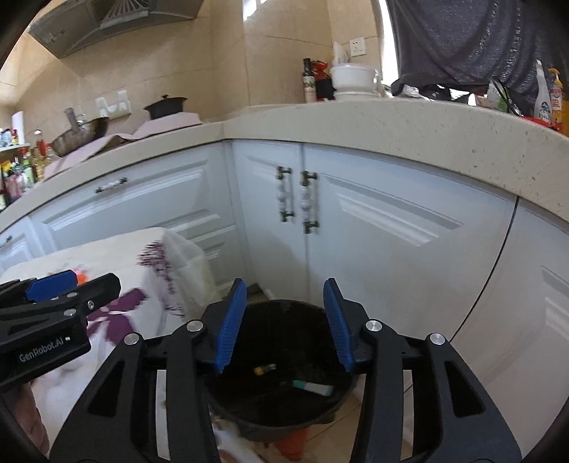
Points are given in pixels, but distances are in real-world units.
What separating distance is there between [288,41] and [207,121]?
0.634m

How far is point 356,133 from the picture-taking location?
0.749 ft

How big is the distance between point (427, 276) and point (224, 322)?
0.254 meters

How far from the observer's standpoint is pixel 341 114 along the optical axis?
23.5cm

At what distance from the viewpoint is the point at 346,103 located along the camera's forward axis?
0.218 metres

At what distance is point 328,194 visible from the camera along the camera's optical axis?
359 millimetres

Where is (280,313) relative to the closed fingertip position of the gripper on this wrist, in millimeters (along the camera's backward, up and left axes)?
(-304, -137, 11)

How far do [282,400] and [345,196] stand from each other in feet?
1.298

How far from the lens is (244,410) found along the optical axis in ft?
0.910

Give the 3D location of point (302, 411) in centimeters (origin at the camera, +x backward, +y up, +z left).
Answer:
(-29.5, -32.7, -3.1)

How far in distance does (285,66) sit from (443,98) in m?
0.616

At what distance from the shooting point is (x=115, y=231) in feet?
1.864

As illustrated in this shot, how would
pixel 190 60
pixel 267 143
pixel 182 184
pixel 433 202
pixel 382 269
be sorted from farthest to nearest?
pixel 190 60 > pixel 182 184 > pixel 267 143 > pixel 382 269 > pixel 433 202

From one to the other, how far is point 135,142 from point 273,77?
0.566m

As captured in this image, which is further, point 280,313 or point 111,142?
point 111,142

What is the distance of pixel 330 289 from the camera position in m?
0.107

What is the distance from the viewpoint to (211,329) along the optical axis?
7.7cm

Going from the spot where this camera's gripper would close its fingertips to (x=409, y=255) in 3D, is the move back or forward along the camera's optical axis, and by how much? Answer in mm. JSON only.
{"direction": "forward", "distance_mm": 122}

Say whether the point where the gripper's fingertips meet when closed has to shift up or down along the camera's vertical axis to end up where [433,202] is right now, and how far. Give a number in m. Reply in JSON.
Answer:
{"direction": "up", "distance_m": 0.066}

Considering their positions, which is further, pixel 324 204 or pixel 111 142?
pixel 111 142

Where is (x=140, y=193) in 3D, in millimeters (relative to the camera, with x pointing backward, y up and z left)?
(-583, 114, 462)

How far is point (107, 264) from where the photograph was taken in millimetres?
270

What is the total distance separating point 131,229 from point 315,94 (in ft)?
2.704

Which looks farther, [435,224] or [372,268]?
[372,268]

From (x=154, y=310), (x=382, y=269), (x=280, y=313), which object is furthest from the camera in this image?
(x=280, y=313)

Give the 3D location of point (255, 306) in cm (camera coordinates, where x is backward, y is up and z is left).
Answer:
(-42.7, -15.7, 6.2)

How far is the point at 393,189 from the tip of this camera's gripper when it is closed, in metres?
0.194
